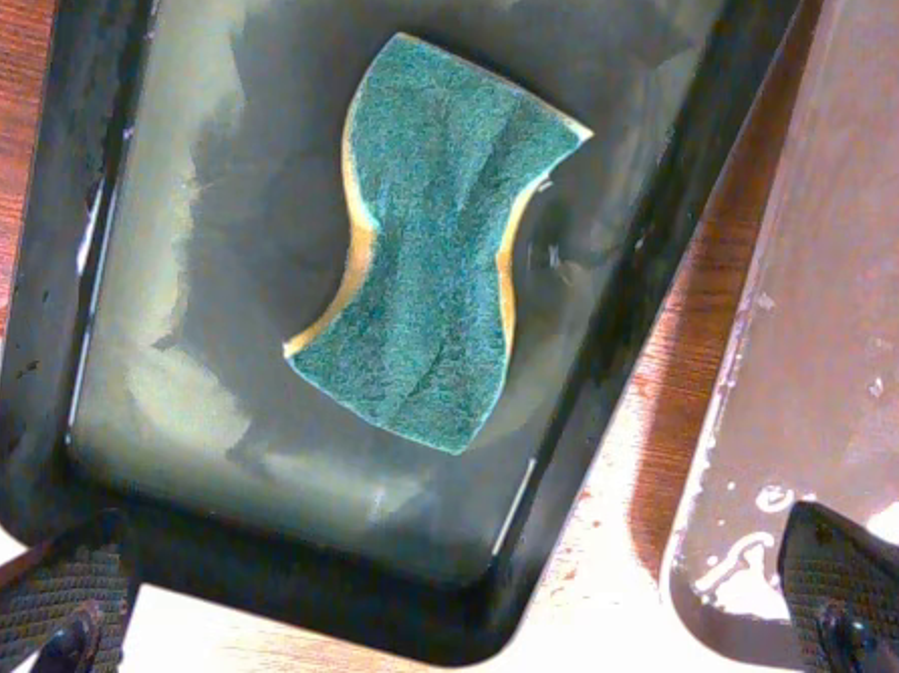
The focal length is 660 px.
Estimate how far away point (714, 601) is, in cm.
27.0
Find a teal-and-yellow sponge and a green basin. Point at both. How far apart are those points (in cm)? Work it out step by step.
Teal-and-yellow sponge: pixel (430, 250), depth ≈ 20.6 cm
Green basin: pixel (99, 250), depth ≈ 23.0 cm
Gap in the image plane ≈ 11.8 cm
Depth gap = 23.0 - 20.6 = 2.4 cm
Straight-line distance = √(gap in the image plane² + depth gap²) = √(11.8² + 2.4²) = 12.0 cm
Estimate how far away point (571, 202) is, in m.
0.225
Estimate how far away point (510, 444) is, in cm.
25.0
